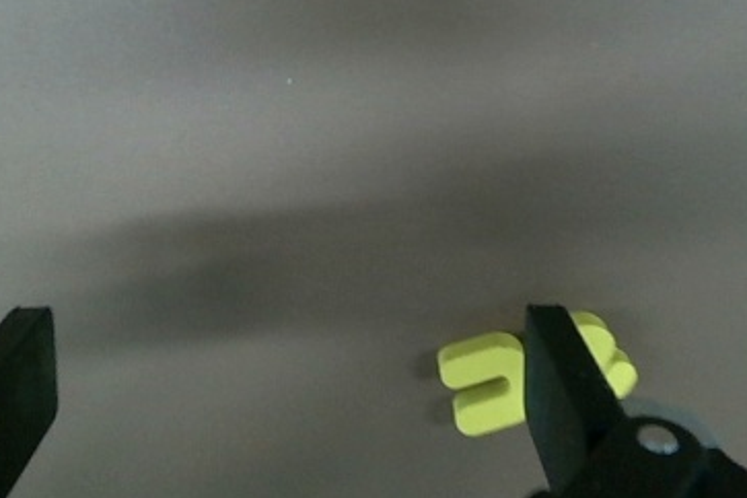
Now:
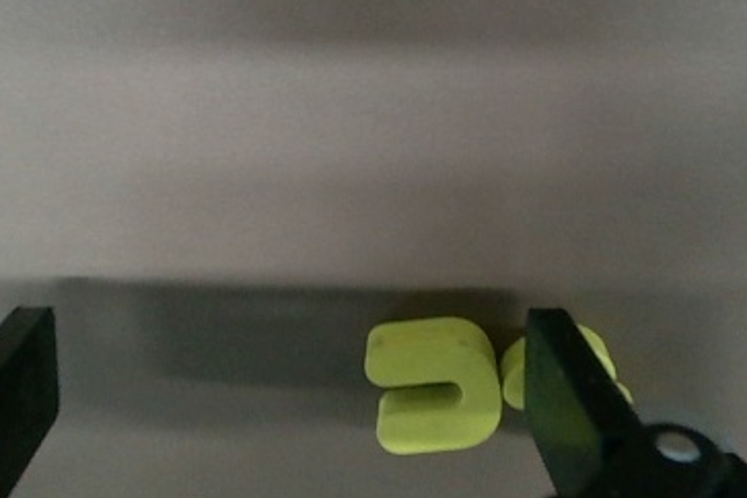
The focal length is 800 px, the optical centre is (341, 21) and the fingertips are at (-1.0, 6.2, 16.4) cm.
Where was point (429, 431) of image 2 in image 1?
[491, 415]
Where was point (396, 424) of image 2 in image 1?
[468, 414]
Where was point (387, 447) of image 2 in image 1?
[465, 432]
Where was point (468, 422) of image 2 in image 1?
[518, 403]
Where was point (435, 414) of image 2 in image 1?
[494, 402]
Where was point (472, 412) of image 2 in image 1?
[519, 395]
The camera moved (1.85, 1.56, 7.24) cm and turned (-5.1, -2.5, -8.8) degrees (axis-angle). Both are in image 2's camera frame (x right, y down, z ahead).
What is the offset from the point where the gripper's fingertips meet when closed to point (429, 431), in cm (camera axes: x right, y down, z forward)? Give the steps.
Match in image 1: (491, 415)
Lens distortion: small
With the camera's turn undone = (491, 415) rotated by (5.1, 2.5, 8.8) degrees = (466, 353)
Parallax in y = 353 - 431 = -78 px
Pixels from centre = 353 - 21 = 332 px
Depth = (focal length × move down - pixels from centre × move ahead) / parallax = (800 × 1.56 - 332 × 7.24) / (-78) = (1248 - 2403.68) / (-78) = -1155.68 / (-78) = 14.8 cm
Right of the camera = (x - centre x) × depth / focal length = (429 - 341) × 14.8 / 800 = 1.6 cm
Down from the camera = (y - centre y) × depth / focal length = (431 - 21) × 14.8 / 800 = 7.6 cm
From the fingertips = (right, down, depth) - fingertips = (1.6, 7.6, 14.8) - (-1.0, 6.2, 16.4) = (2.6, 1.4, -1.6) cm
Would closing now pinch that exact spot? maybe
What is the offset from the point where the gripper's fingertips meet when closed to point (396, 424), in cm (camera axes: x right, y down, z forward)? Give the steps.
Match in image 1: (468, 414)
Lens distortion: small
With the camera's turn undone = (468, 414) rotated by (5.1, 2.5, 8.8) degrees = (444, 348)
Parallax in y = 348 - 424 = -76 px
Pixels from centre = 348 - 21 = 327 px
Depth = (focal length × move down - pixels from centre × move ahead) / parallax = (800 × 1.56 - 327 × 7.24) / (-76) = (1248 - 2367.48) / (-76) = -1119.48 / (-76) = 14.7 cm
Right of the camera = (x - centre x) × depth / focal length = (396 - 341) × 14.7 / 800 = 1.0 cm
Down from the camera = (y - centre y) × depth / focal length = (424 - 21) × 14.7 / 800 = 7.4 cm
From the fingertips = (right, down, depth) - fingertips = (1.0, 7.4, 14.7) - (-1.0, 6.2, 16.4) = (2.0, 1.2, -1.7) cm
Would closing now pinch that exact spot? maybe
